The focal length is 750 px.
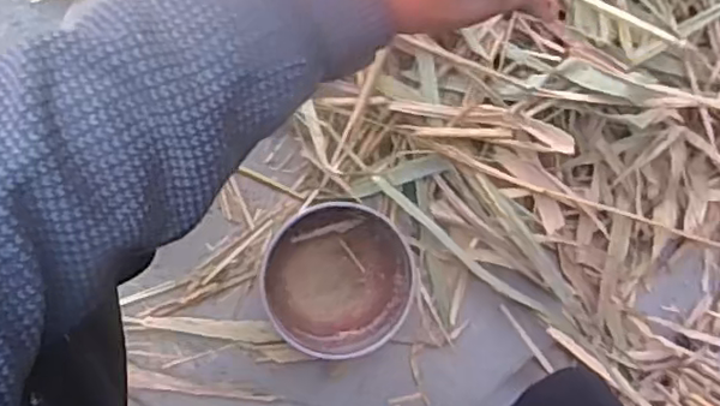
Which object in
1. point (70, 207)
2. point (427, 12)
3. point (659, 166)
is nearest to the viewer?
point (70, 207)

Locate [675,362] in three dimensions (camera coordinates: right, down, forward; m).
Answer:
(0.366, 0.185, 0.869)

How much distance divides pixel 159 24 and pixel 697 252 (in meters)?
0.787

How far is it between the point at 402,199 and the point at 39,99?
0.586 meters

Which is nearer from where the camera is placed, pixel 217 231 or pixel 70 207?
pixel 70 207

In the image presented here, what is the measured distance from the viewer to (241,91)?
302mm

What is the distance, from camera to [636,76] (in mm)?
752

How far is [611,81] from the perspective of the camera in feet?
2.495

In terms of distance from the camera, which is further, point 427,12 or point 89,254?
point 427,12

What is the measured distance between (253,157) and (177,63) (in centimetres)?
55.2

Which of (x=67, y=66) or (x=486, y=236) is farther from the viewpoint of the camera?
(x=486, y=236)

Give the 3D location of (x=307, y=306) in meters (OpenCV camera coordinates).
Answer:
(-0.058, 0.115, 0.828)

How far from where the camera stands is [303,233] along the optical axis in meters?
0.810

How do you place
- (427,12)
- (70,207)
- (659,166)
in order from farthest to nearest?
(659,166) → (427,12) → (70,207)

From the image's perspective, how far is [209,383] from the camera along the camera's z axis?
0.841 metres

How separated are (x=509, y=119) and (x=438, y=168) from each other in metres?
0.102

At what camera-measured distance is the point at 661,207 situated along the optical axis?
84.6 cm

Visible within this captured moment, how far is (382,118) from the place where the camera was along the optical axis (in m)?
0.797

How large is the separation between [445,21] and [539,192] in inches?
19.52

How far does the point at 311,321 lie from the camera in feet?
2.704

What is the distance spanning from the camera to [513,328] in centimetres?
85.6

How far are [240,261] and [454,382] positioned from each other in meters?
0.284

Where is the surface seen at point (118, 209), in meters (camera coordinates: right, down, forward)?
(-0.095, 0.003, 0.294)
